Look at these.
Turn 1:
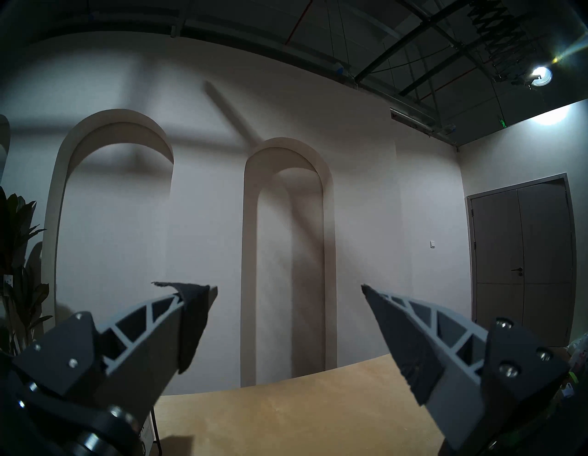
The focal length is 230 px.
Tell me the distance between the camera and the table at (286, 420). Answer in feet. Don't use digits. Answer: Two feet.
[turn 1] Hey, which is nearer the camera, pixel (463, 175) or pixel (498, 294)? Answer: Pixel (498, 294).
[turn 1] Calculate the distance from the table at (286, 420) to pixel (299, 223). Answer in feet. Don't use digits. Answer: Five feet.
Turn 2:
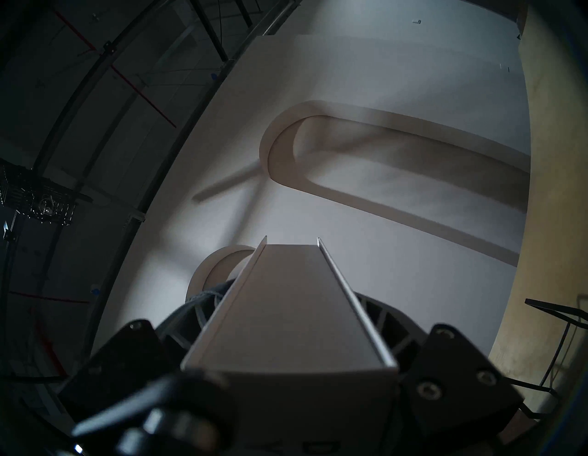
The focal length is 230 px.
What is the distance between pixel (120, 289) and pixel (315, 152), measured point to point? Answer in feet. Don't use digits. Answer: Seven feet.
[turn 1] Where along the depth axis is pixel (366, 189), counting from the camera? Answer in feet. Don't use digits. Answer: Seven feet.
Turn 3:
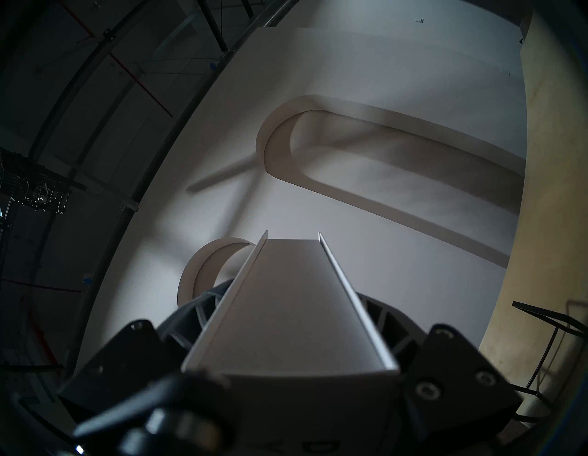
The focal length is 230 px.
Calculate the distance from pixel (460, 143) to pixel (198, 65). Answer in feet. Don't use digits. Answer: Fourteen feet.
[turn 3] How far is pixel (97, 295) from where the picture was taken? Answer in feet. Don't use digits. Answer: Six feet.
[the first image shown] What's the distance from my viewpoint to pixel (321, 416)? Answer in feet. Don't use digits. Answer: Two feet.
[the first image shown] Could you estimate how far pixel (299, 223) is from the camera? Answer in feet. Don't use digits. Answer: Six feet.
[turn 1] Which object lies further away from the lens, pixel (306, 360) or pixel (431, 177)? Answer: Pixel (431, 177).
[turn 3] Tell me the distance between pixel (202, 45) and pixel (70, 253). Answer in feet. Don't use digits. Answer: Thirteen feet.
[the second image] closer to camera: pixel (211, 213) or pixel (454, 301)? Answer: Pixel (454, 301).
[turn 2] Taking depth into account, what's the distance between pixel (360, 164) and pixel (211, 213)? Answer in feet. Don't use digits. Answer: Four feet.
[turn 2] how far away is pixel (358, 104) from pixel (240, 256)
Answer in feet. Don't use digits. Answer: Five feet.
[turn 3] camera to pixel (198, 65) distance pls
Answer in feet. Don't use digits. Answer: Twelve feet.
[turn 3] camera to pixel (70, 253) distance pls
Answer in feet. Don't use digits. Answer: Nine feet.
